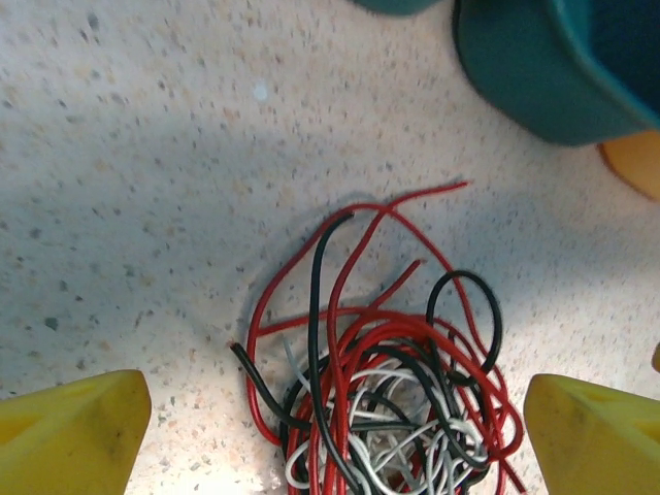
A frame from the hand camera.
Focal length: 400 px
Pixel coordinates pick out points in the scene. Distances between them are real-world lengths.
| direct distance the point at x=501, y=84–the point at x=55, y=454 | 0.253 meters |
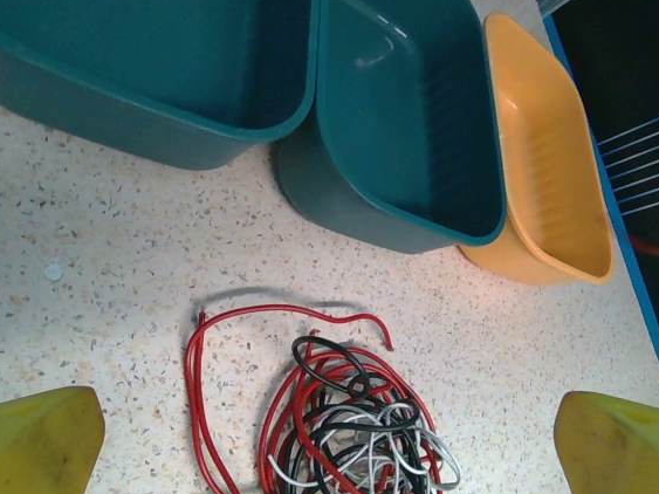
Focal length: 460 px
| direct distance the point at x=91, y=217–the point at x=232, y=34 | 0.156 meters |
